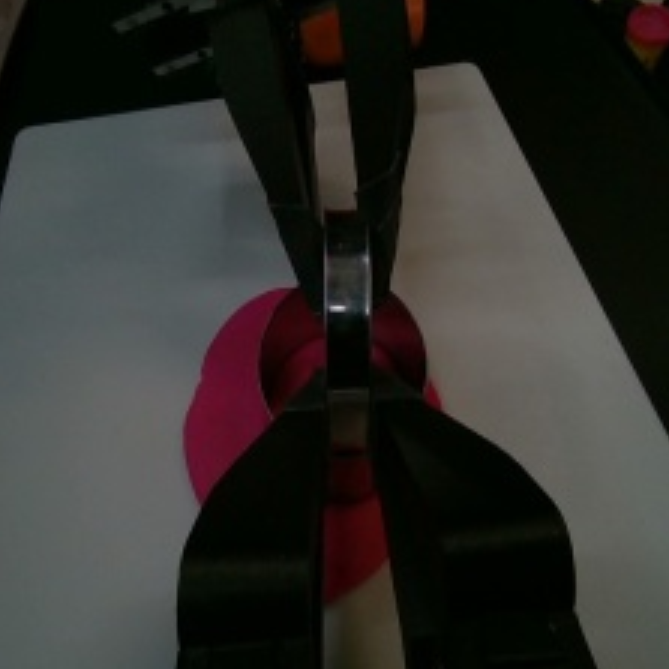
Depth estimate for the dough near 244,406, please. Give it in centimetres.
That's 14.3 centimetres.
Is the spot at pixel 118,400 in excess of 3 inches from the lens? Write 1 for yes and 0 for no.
1
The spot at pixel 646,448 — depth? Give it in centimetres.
14.7 centimetres from the camera.
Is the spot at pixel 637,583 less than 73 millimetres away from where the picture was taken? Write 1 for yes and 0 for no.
0
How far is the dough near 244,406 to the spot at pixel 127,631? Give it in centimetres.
Best guess: 5.4 centimetres.
